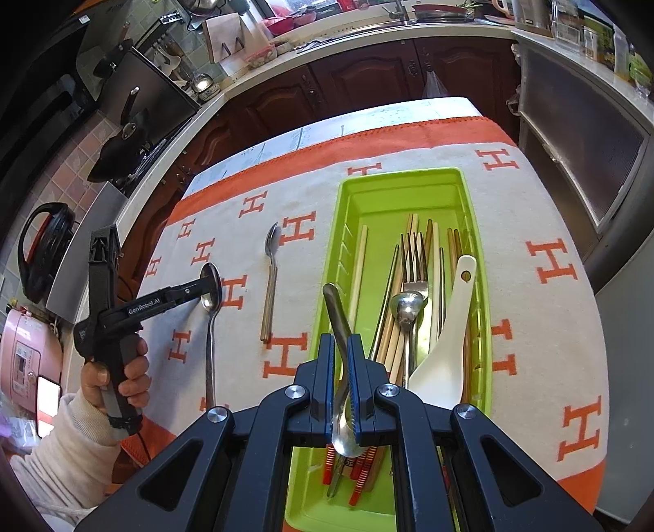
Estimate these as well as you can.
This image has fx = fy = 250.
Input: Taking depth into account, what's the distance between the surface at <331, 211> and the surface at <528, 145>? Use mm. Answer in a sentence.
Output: The vector from the surface at <331, 211> to the surface at <528, 145> has a length of 902 mm.
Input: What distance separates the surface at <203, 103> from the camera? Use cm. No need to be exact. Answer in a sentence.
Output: The z-distance from the camera to the surface at <203, 103> is 77 cm.
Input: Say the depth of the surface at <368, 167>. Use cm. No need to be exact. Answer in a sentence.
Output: The estimated depth of the surface at <368, 167> from the camera is 30 cm.
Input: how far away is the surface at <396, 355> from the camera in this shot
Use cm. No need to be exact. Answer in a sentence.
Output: Along the camera's viewing axis, the surface at <396, 355> is 18 cm out.
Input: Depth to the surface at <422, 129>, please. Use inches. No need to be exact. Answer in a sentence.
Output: The camera is separated from the surface at <422, 129> by 12 in.
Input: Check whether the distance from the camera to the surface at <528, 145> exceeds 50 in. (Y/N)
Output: N
